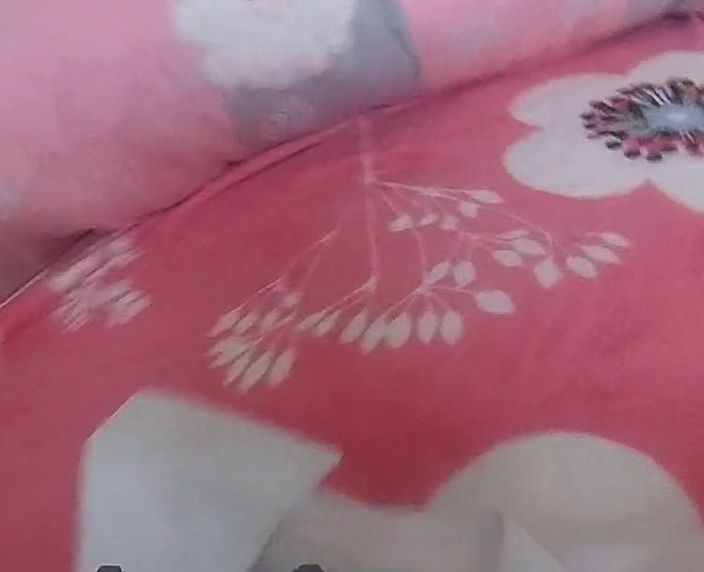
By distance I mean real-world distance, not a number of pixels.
Say how far the spot at pixel column 254, row 22 is from the spot at pixel column 304, row 187.
~4.5 inches.
Checking: how far is the spot at pixel column 77, row 84 from my camera right now?
~15.7 inches.
please estimate depth for the spot at pixel column 10, row 187
~16.2 inches.
Find which of the spot at pixel column 586, row 256 and the spot at pixel column 477, row 387 lies farther from the camera.
The spot at pixel column 586, row 256.
How far does the camera sit from the spot at pixel column 254, row 22?
~16.4 inches.
